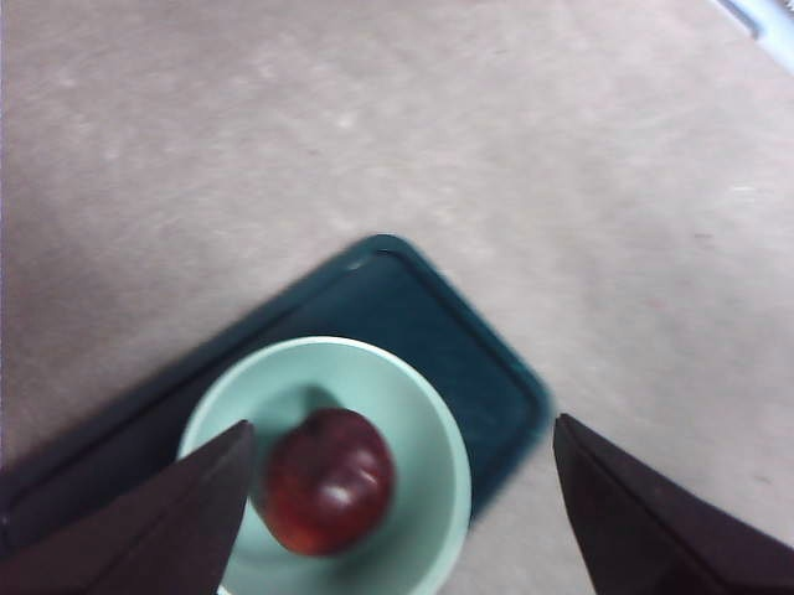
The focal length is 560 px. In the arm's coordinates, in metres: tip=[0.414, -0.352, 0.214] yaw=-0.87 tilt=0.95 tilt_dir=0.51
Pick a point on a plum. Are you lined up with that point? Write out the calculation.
Plum: pixel (330, 481)
Where the gripper would land if lowered vertically: (318, 548)
Offset right in the image ≈ 0.001 m
Offset up in the image ≈ 0.026 m
Image right, in the arm's axes = (cos(yaw), sin(yaw)) = (cos(-0.87), sin(-0.87)) = (0.645, -0.764)
Image up, in the arm's axes = (-sin(yaw), cos(yaw)) = (0.764, 0.645)
Move = offset right × image right + offset up × image up = 0.001 × (0.645, -0.764) + 0.026 × (0.764, 0.645) = (0.021, 0.016) m
Target = tip + move = (0.414, -0.352) + (0.021, 0.016) = (0.435, -0.336) m
Distance to move = √(0.021² + 0.016²) = 0.026 m
Lined up (within 0.02 m)? 0.026 ≥ 0.02, so no
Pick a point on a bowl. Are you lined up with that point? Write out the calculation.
Bowl: pixel (427, 420)
Where the gripper would land if lowered vertically: (318, 548)
Offset right in the image ≈ 0.046 m
Offset up in the image ≈ 0.057 m
Image right, in the arm's axes = (cos(yaw), sin(yaw)) = (cos(-0.87), sin(-0.87)) = (0.645, -0.764)
Image up, in the arm's axes = (-sin(yaw), cos(yaw)) = (0.764, 0.645)
Move = offset right × image right + offset up × image up = 0.046 × (0.645, -0.764) + 0.057 × (0.764, 0.645) = (0.073, 0.002) m
Target = tip + move = (0.414, -0.352) + (0.073, 0.002) = (0.487, -0.350) m
Distance to move = √(0.073² + 0.002²) = 0.073 m
Lined up (within 0.02 m)? 0.073 ≥ 0.02, so no
